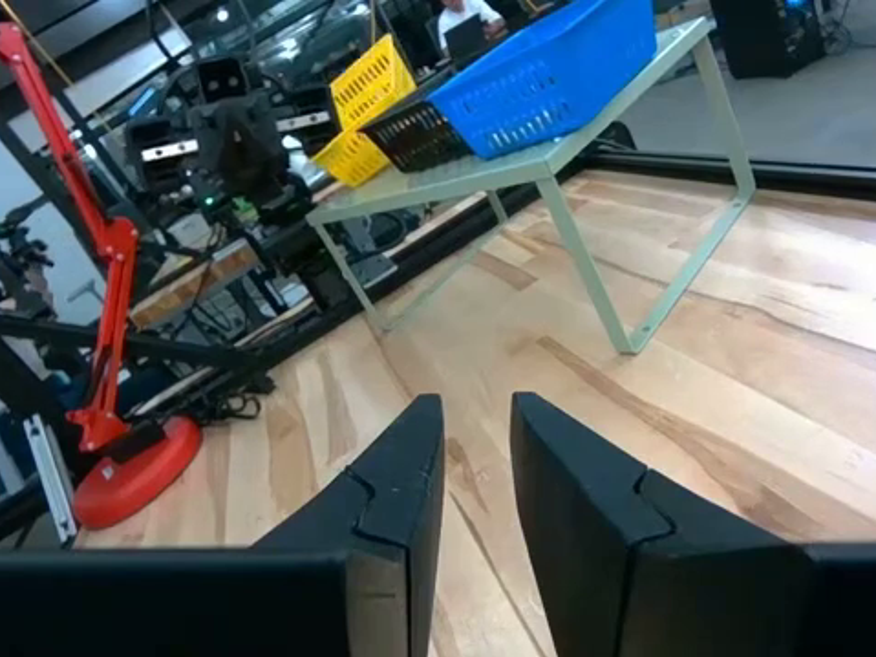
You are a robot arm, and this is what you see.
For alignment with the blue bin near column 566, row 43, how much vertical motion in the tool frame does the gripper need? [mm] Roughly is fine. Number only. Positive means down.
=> -92
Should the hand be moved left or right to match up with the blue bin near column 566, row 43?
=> right
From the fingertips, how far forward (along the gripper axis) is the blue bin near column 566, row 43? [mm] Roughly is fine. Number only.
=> 312
